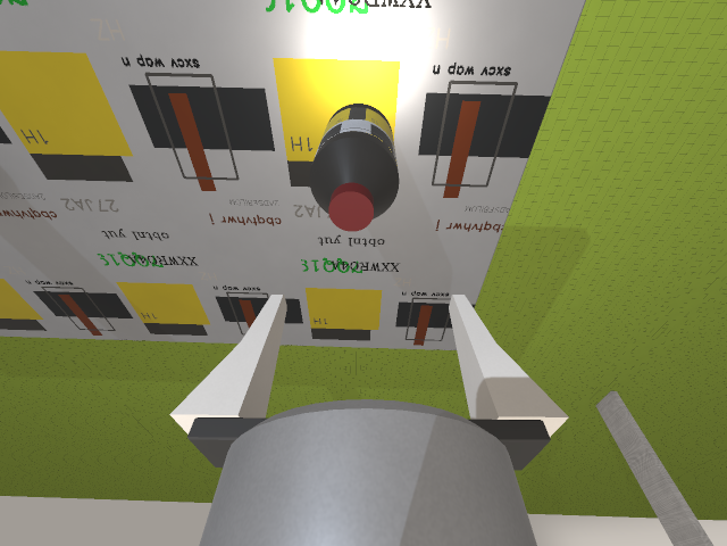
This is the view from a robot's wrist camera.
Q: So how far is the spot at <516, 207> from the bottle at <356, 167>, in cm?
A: 107.5 centimetres
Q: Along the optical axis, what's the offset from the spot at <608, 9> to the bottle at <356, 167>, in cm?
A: -55.4 centimetres
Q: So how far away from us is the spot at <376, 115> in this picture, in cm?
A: 27.6 centimetres
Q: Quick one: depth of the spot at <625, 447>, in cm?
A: 178.6 centimetres
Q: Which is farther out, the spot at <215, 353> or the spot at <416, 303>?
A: The spot at <215, 353>
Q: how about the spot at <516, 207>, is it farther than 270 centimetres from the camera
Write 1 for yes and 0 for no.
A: 0
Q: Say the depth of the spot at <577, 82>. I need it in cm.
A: 86.6 centimetres
